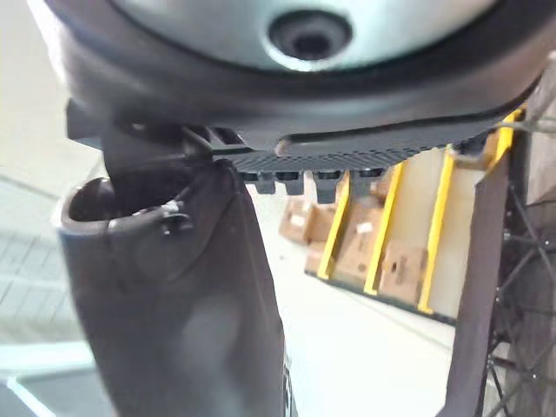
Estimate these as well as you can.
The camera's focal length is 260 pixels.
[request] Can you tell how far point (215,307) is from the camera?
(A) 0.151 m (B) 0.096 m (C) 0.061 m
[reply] C
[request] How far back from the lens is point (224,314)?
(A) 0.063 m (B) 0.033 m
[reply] A
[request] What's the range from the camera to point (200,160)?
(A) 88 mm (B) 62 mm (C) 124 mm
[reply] B
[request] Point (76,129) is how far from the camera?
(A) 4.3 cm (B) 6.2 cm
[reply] B
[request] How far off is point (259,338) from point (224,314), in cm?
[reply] 1.7 cm.
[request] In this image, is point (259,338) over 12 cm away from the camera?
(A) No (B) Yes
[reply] A
